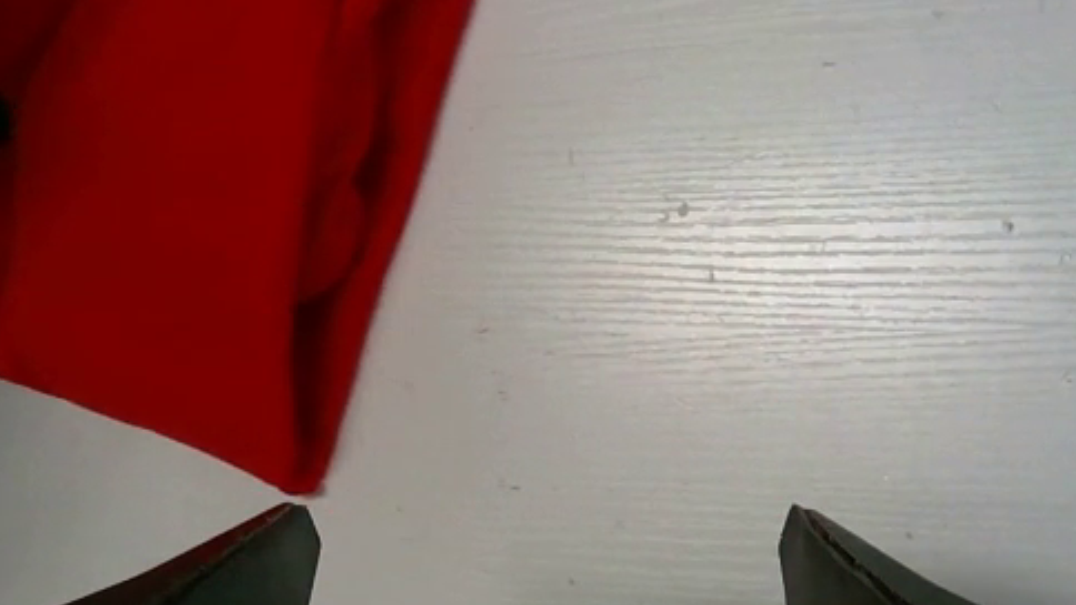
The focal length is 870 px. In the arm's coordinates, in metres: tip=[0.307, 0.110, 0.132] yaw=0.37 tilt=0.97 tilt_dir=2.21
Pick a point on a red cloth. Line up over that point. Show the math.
Red cloth: at (218, 58)
Where the gripper would land: (705, 500)
Offset right in the picture ≈ -0.160 m
Offset up in the picture ≈ 0.146 m
Picture right, in the arm's axes = (cos(yaw), sin(yaw)) = (cos(0.37), sin(0.37)) = (0.932, 0.362)
Picture up, in the arm's axes = (-sin(yaw), cos(yaw)) = (-0.362, 0.932)
Move = offset right * picture right + offset up * picture up = -0.160 * (0.932, 0.362) + 0.146 * (-0.362, 0.932) = (-0.202, 0.078) m
New position = tip + move = (0.307, 0.110) + (-0.202, 0.078) = (0.105, 0.188) m
Length of the move = sqrt((-0.202)^2 + 0.078^2) = 0.217 m
Lined up before the move (within 0.02 m)? 0.217 >= 0.02, so no
